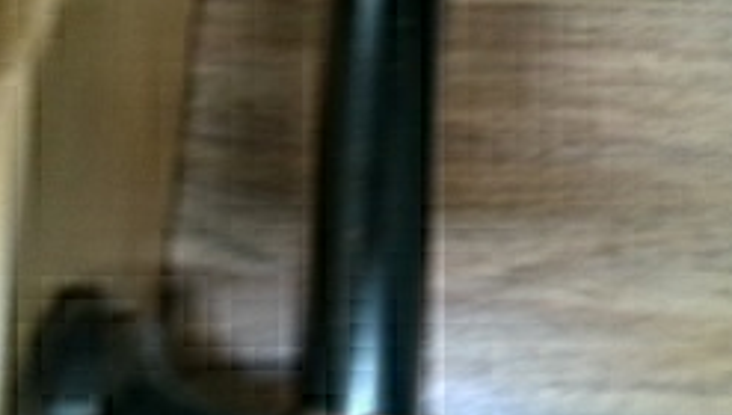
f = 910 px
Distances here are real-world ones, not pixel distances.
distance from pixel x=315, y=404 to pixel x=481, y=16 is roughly 4.7 in
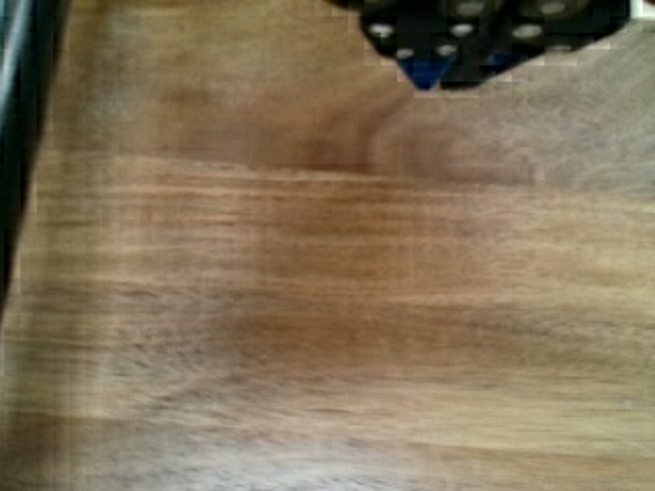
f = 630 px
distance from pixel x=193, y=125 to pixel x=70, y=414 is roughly 4.0 in
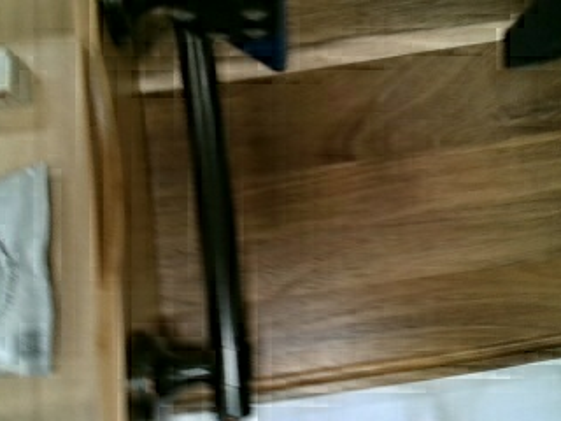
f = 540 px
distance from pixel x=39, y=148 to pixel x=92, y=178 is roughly 4.4 in
